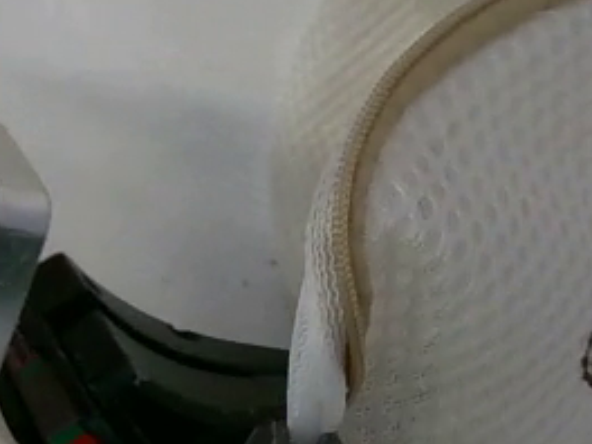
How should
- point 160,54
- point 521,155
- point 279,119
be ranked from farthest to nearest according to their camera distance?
point 160,54
point 279,119
point 521,155

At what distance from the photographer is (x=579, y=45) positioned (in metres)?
0.149

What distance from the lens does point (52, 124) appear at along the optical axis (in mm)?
349

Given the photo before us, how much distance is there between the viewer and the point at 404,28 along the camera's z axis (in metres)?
0.250

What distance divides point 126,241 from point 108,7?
0.279 ft

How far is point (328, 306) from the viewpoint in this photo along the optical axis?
0.457ft

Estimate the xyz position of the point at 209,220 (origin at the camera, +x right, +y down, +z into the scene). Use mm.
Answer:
(-31, 0, 316)

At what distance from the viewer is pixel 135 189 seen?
1.090 feet

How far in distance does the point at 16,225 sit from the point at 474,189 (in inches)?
2.97

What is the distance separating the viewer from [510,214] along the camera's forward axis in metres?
0.148

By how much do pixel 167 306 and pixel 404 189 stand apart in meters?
0.209

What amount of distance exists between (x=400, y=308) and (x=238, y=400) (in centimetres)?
7.8

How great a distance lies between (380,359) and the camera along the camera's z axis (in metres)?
0.145

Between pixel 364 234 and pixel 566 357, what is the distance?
0.159 ft

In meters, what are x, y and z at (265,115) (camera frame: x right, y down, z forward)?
(-0.010, -0.034, 0.293)

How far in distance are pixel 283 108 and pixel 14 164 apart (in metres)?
0.138

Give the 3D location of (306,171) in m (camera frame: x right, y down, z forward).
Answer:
(0.003, -0.016, 0.283)

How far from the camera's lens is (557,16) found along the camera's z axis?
5.80 inches

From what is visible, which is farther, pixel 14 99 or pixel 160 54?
pixel 14 99

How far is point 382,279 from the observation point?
0.143 m

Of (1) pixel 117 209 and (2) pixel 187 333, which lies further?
(1) pixel 117 209

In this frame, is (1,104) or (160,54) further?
(1,104)

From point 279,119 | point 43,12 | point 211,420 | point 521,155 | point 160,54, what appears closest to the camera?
point 521,155
